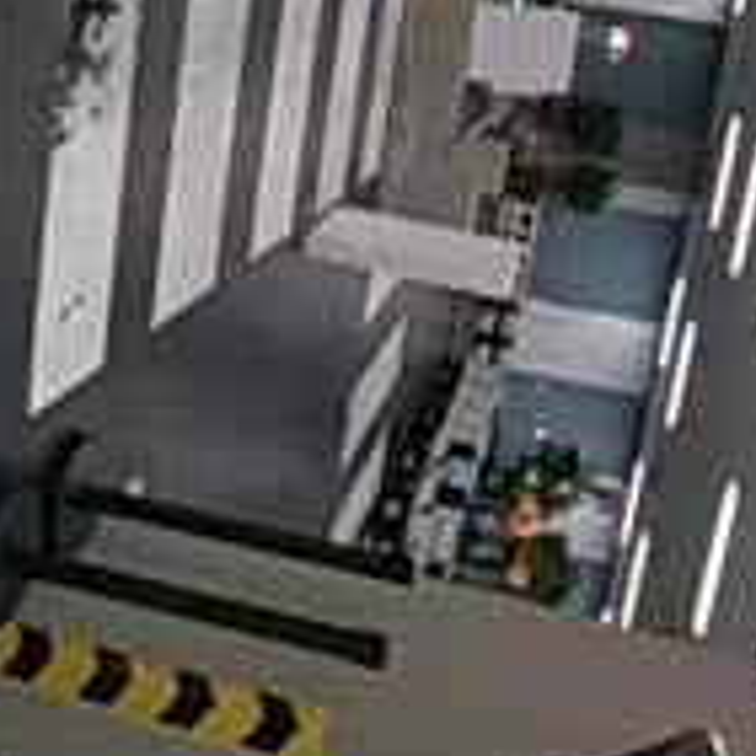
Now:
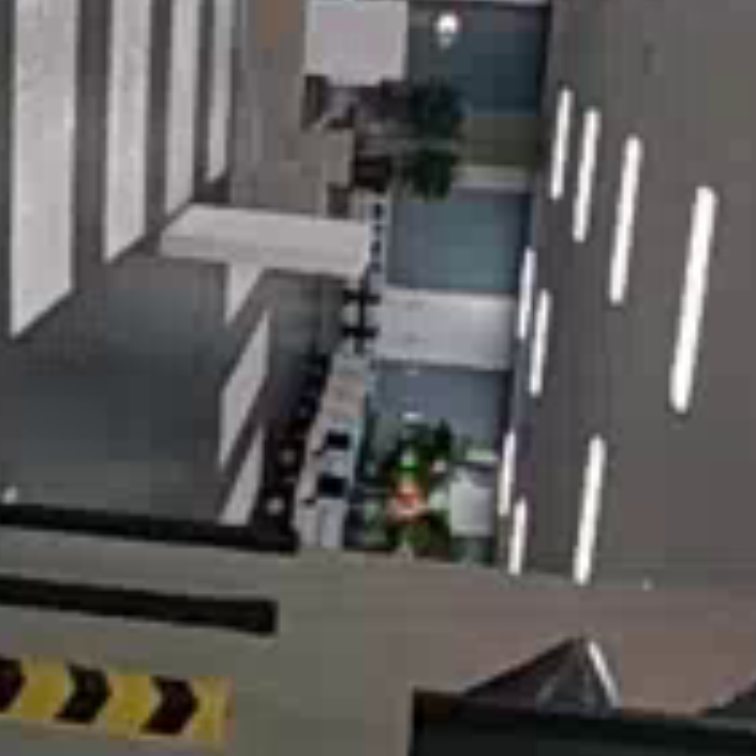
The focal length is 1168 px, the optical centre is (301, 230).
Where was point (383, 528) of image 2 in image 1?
[499, 543]
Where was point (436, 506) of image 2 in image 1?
[556, 529]
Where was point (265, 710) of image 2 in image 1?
[363, 745]
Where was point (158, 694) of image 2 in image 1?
[261, 710]
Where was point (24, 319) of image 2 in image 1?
[165, 313]
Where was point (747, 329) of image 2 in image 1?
out of view
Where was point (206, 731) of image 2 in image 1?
out of view
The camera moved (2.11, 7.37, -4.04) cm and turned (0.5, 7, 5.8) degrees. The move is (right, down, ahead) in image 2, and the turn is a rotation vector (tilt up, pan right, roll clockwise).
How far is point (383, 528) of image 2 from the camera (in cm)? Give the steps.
In image 1: (499, 543)
Lens distortion: small
Without the rotation = (499, 543) rotated by (-0.5, -7, -5.8) degrees = (386, 535)
Parallax in y = 535 − 528 = 7 px, too small to triangulate
Estimated depth ≈ 1060.3 cm
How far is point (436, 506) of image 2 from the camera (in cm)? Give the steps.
In image 1: (556, 529)
Lens distortion: small
Without the rotation = (556, 529) rotated by (-0.5, -7, -5.8) degrees = (439, 514)
Parallax in y = 514 − 506 = 8 px, too small to triangulate
Estimated depth ≈ 1089.0 cm
